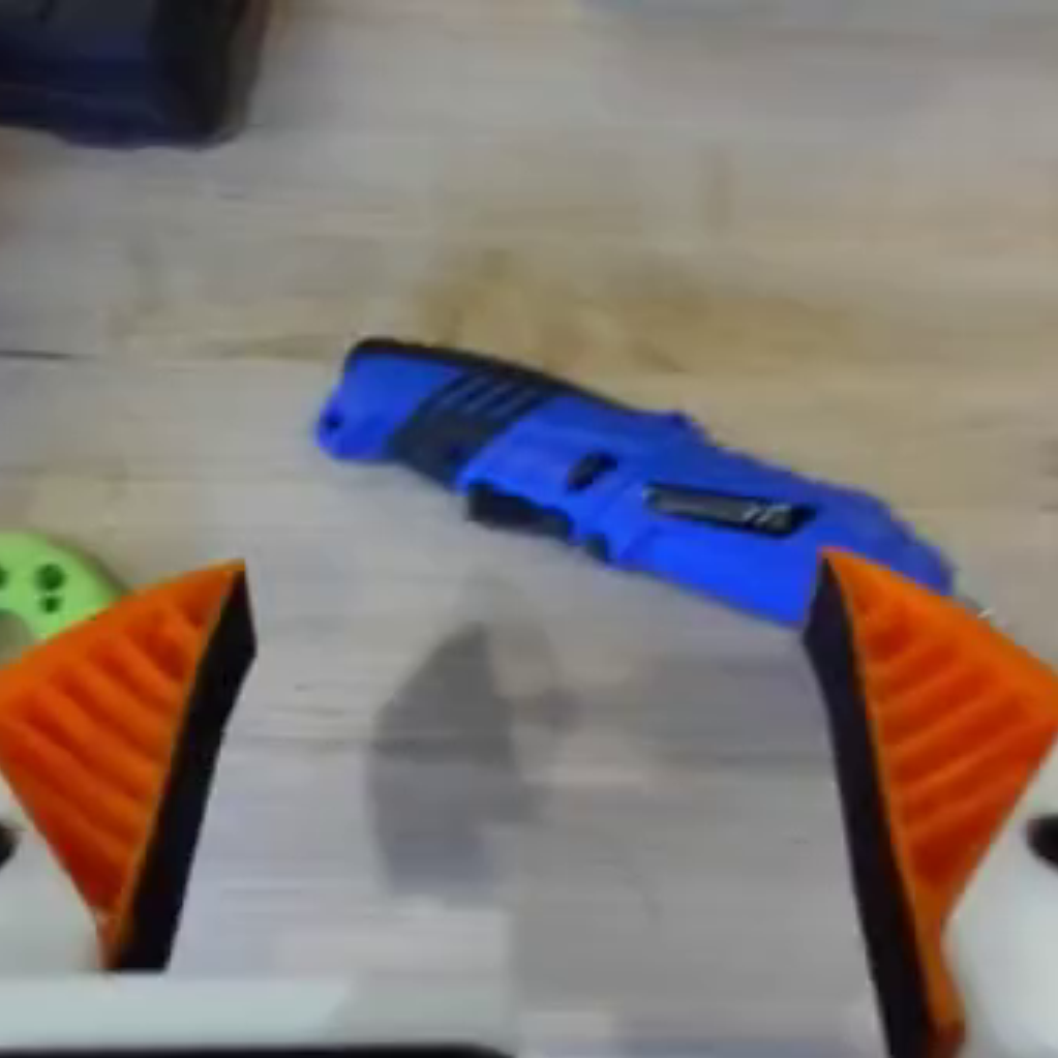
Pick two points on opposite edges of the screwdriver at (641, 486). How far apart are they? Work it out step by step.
Real size ≈ 5.3 cm
Endpoints: (615, 566), (667, 413)
Size in pixels = √((667 − 615)² + (566 − 413)²) = 162 px
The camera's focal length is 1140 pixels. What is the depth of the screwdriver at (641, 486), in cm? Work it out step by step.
Distance = focal length × real size / size in pixels = 1140 × 5.3 / 162 = 37.3 cm
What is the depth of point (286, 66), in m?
0.424
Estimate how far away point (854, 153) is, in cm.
41.3
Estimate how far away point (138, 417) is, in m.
0.399
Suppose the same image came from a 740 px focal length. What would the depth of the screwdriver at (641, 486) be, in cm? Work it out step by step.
Distance = focal length × real size / size in pixels = 740 × 5.3 / 162 = 24.2 cm
